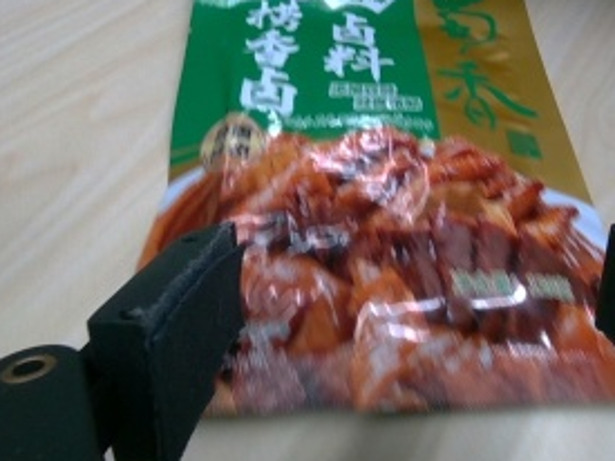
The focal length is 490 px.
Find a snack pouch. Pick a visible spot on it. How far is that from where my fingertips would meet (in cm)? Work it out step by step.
Where the fingertips would meet: pixel (419, 253), depth ≈ 11.4 cm
Snack pouch: pixel (370, 142), depth ≈ 18.2 cm
Forward = object depth - fingertip depth = 18.2 - 11.4 = 6.8 cm
Right of the fingertips ≈ -1.3 cm
Down from the fingertips ≈ -3.7 cm
Total distance = √(forward² + right² + down²) = √(6.8² + (-1.3)² + (-3.7)²) = 7.8 cm
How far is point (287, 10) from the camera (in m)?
0.223
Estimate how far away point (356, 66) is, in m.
0.206
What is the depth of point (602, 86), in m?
0.232
